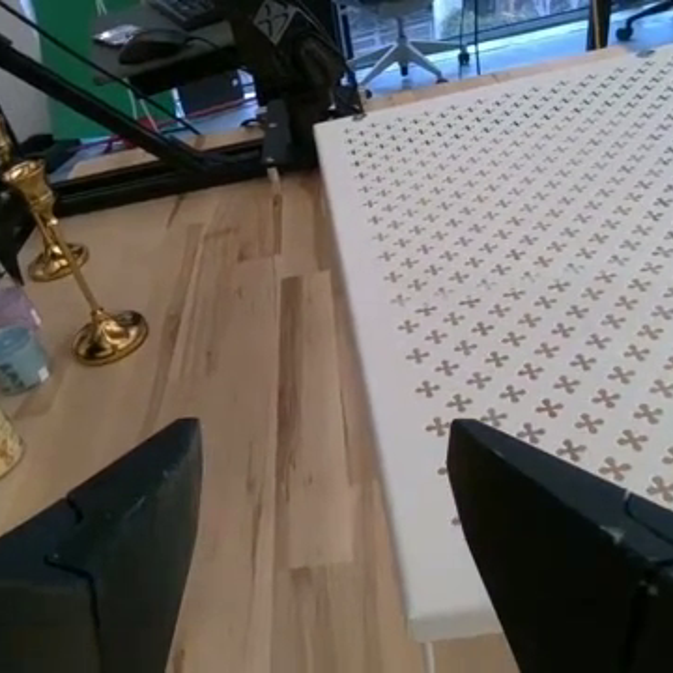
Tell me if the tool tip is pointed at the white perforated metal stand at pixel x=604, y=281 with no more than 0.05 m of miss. No
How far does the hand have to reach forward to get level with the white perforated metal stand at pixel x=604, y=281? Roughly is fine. 0.11 m
